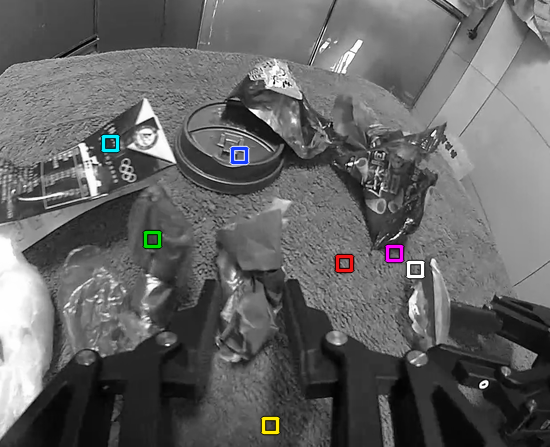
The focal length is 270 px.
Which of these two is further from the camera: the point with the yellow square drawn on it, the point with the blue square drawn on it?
the point with the blue square drawn on it
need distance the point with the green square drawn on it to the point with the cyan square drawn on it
around 2.1 in
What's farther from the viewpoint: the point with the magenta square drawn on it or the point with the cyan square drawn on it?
the point with the magenta square drawn on it
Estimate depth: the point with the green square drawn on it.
around 4.3 in
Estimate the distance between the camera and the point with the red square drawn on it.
around 6.7 in
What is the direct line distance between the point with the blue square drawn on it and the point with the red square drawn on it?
around 3.8 in
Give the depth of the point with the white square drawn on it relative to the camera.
around 7.4 in
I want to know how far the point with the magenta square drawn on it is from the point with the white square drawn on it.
around 0.9 in
